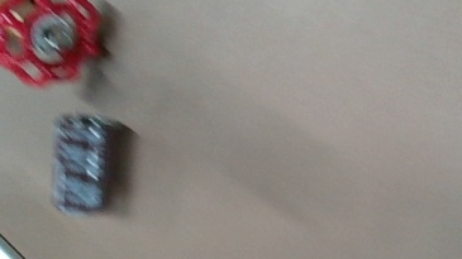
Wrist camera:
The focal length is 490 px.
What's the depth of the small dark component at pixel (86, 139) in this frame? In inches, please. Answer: 9.5 inches
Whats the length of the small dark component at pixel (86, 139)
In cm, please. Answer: 5.0 centimetres
